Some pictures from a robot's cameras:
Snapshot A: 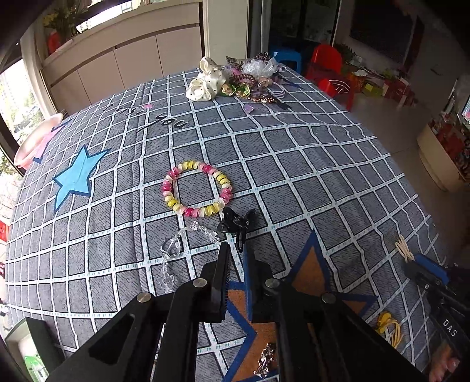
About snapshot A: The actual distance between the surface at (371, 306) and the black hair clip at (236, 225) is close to 160 mm.
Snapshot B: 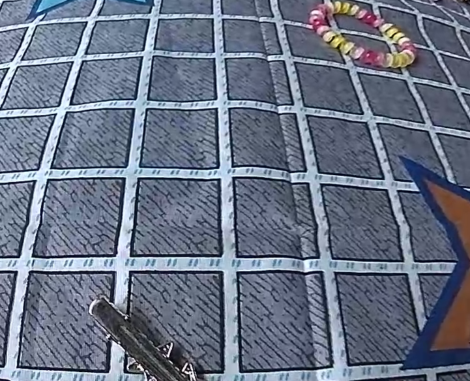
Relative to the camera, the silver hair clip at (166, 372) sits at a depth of 124 mm.
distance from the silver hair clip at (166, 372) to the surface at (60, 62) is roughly 179 mm
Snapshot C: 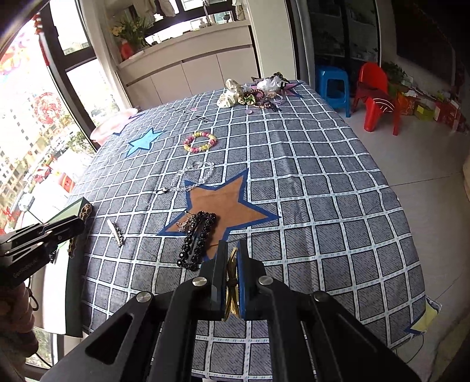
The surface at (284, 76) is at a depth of 1082 mm.
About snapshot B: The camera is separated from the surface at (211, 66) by 225 mm.
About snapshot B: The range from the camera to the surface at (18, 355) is 125 mm.
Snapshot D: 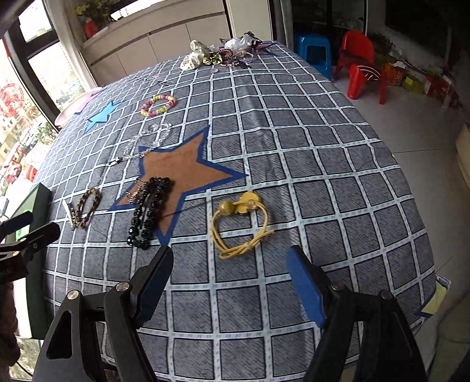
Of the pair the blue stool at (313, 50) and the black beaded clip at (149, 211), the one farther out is the blue stool.
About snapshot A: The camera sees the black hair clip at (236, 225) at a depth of 156 mm.
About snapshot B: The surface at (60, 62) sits 217 mm from the camera.
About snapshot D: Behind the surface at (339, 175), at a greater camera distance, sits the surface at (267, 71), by 157 mm.
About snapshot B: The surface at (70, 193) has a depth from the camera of 165 mm.
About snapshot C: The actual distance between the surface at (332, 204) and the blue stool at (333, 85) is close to 1530 mm.
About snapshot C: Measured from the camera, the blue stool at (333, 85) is 1116 mm away.
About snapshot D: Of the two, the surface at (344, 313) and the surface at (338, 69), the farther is the surface at (338, 69).
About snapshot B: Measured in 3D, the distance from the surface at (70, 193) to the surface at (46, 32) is 133 mm.
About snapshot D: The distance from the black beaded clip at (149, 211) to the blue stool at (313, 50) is 1615 mm.
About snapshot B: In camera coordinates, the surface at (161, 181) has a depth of 174 mm.
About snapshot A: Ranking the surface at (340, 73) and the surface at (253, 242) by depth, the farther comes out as the surface at (340, 73).
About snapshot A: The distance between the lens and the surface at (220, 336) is 114 mm.
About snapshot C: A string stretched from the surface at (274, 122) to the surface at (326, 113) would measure 142 mm.
